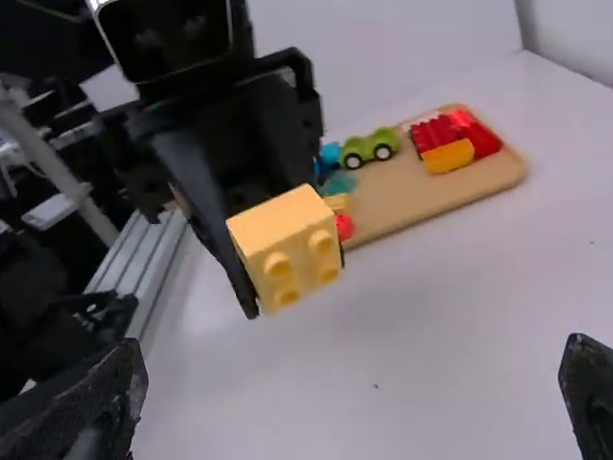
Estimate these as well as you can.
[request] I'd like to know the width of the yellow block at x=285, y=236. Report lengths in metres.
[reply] About 0.031 metres
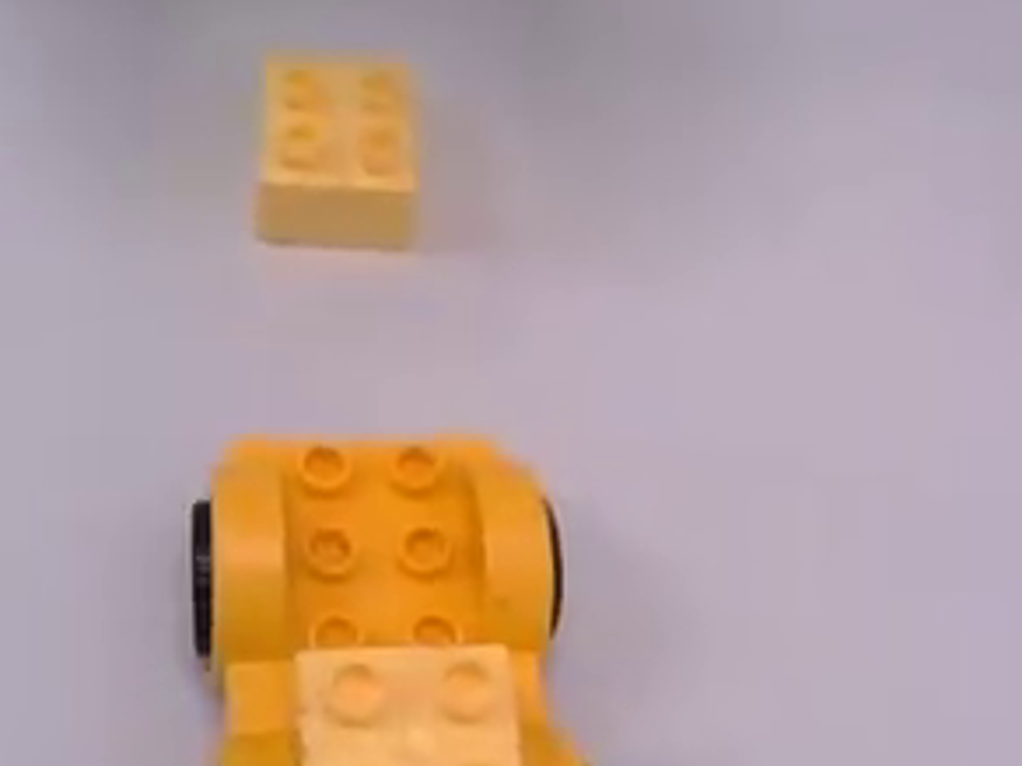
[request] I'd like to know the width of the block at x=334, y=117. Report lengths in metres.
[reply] About 0.031 metres
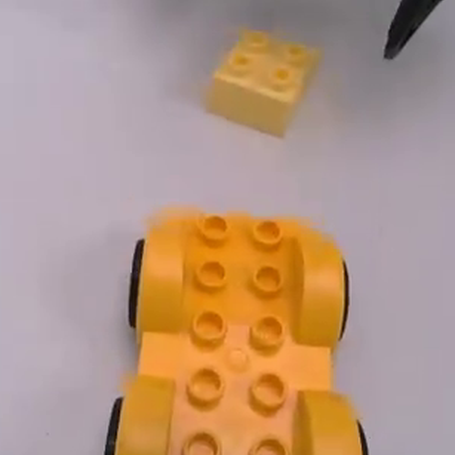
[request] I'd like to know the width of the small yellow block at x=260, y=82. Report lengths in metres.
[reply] About 0.033 metres
